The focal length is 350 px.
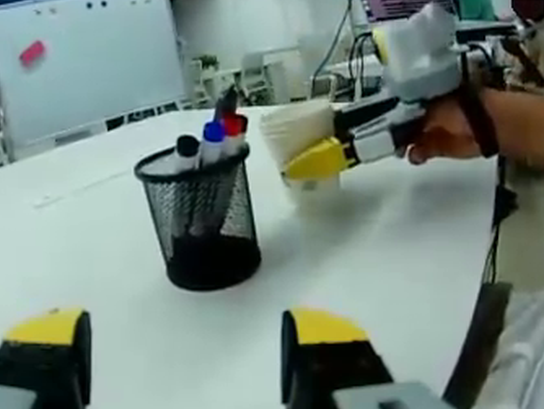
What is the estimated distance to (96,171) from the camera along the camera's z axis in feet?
2.030

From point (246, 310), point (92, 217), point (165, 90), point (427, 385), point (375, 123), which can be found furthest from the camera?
point (165, 90)

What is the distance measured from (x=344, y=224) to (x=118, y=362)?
22.6 centimetres

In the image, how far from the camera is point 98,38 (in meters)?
1.191

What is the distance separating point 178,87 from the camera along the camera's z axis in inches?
60.61

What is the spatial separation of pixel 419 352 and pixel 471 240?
0.126 m

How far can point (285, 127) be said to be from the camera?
0.967 ft

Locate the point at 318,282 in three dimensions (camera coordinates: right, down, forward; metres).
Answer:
(0.036, 0.058, 0.252)

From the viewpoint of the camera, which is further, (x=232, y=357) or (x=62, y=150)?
(x=62, y=150)

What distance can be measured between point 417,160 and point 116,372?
12.22 inches

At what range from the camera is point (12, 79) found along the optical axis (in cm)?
96.2

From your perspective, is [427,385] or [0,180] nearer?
[427,385]

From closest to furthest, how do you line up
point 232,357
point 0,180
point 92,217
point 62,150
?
point 232,357
point 92,217
point 0,180
point 62,150

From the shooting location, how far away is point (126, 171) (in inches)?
23.16

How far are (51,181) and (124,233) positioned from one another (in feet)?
1.215

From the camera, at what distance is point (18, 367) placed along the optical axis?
0.206ft

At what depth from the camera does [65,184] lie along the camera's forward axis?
562 mm

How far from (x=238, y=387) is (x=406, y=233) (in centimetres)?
19.1

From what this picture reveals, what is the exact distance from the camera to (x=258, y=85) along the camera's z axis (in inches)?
182.38

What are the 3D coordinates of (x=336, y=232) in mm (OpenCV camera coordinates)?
(60, 26, 313)

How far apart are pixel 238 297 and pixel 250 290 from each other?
0.010 metres

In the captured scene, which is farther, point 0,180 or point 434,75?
point 0,180

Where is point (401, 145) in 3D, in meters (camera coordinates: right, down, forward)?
(0.110, -0.044, 0.270)
